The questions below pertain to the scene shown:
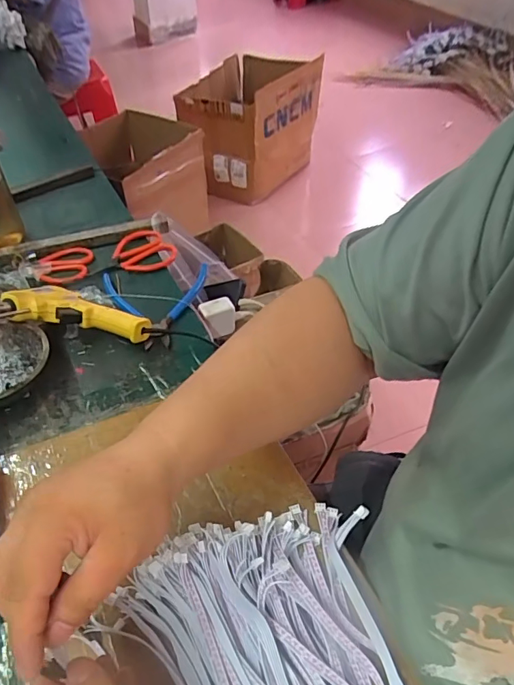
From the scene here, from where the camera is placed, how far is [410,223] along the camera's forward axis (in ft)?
1.149

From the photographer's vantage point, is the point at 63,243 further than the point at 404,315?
Yes

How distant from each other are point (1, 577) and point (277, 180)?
7.143ft

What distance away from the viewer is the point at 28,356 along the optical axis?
1.645ft

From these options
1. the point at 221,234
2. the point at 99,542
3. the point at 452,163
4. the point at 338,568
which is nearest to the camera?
the point at 99,542

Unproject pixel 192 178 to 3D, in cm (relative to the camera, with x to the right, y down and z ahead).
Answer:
(-24.3, -54.0, 181.8)

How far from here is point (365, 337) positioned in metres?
0.372

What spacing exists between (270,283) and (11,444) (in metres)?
0.808

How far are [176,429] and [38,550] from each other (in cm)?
10.7

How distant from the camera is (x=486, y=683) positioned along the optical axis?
25.5cm

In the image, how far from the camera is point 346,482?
0.529 metres

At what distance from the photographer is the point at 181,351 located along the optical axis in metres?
0.522

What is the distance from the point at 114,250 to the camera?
64.8cm

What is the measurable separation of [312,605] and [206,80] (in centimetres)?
225.3

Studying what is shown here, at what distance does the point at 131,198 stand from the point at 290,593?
1.518m

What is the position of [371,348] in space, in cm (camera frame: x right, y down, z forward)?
(8.3, 1.0, 37.5)

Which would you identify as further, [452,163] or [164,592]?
[452,163]

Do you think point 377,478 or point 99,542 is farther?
point 377,478

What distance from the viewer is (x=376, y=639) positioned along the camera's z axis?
0.291 metres

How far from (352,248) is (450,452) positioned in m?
0.167

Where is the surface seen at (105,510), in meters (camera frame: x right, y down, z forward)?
(-0.080, 0.088, 0.226)

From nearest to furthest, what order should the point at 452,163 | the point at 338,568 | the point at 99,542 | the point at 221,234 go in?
the point at 99,542, the point at 338,568, the point at 221,234, the point at 452,163

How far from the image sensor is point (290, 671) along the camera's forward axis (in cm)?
26.1
